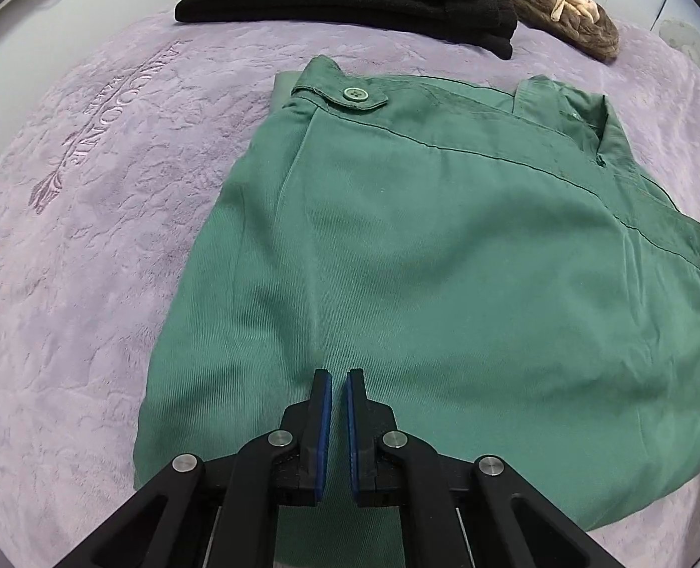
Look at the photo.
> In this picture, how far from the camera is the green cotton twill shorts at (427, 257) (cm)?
Its depth is about 13.5 centimetres.
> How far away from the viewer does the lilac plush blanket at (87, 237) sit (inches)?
6.0 inches.
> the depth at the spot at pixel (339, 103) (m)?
0.153 metres from the camera.
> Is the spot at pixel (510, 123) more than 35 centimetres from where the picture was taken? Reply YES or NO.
NO
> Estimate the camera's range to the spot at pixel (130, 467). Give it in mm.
I'd say 105 millimetres.
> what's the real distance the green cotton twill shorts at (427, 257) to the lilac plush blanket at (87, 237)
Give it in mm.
Around 214 millimetres, point to point.
